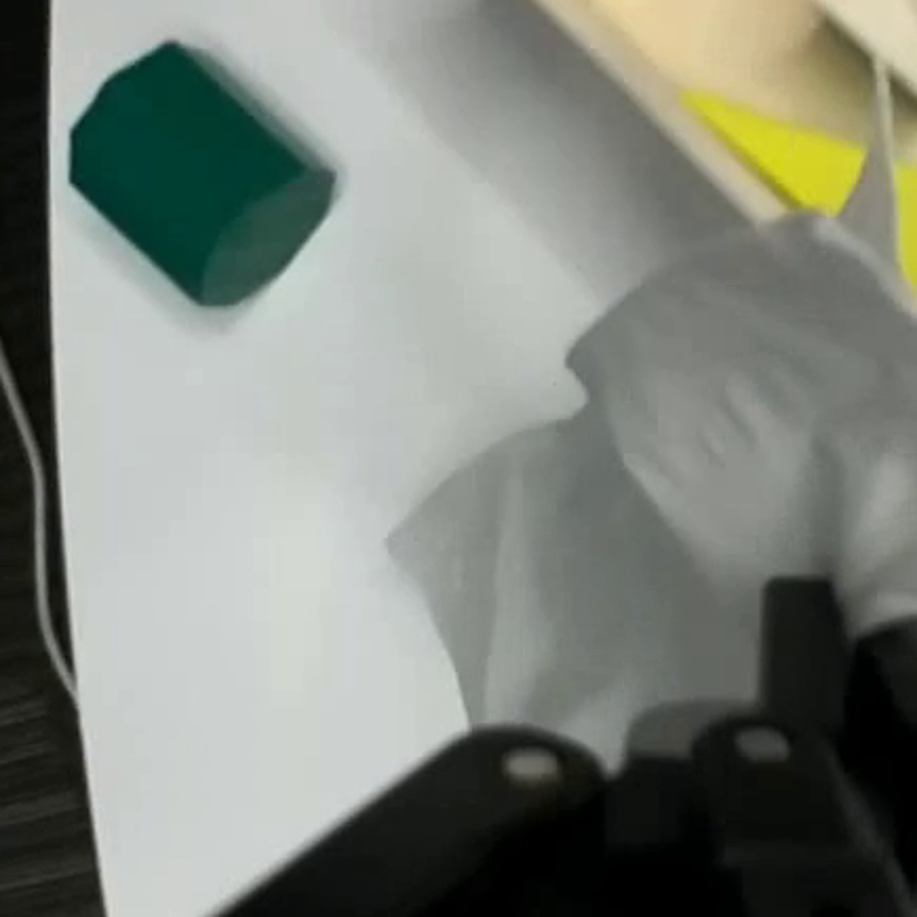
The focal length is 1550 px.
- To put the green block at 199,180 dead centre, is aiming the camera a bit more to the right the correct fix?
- no
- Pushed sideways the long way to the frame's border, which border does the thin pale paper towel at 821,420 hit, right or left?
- left
